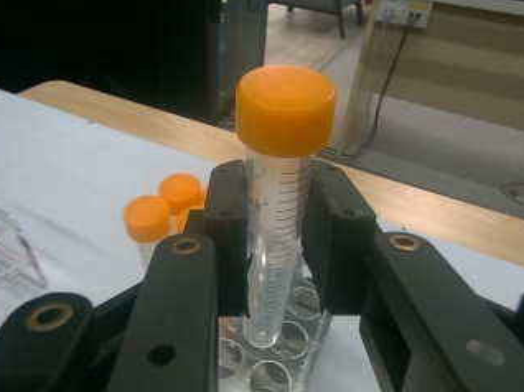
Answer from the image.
width across the orange cap at 285,94:
18 mm
the orange cap at 285,94 distance to camera:
66 mm
